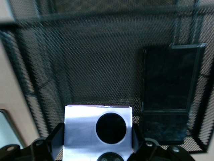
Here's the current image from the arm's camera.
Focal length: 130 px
**The long slim black phone at column 167, row 101 or the lilac phone at column 84, row 131, which one's closer?**
The lilac phone

**Need depth of pixel column 86, row 148 from the camera. Give it in cm.**
13.6 centimeters

**Please estimate how far the long slim black phone at column 167, row 101 lies from pixel column 109, row 70. Give it in cm.**
15.2 centimeters

**Guess how far pixel column 170, row 107 is from the lens. Give it in cm.**
18.9 centimeters

**How far back from the lens is pixel column 67, row 133? Give it in cm.**
13.9 centimeters

**Depth reading at pixel column 109, row 70? Give it in cm.**
30.2 centimeters

**distance camera pixel column 66, row 64
Give it in cm.**
29.2 centimeters

**Pixel column 39, row 36 and pixel column 31, row 48: which one is nearer to the camera?**
Pixel column 31, row 48

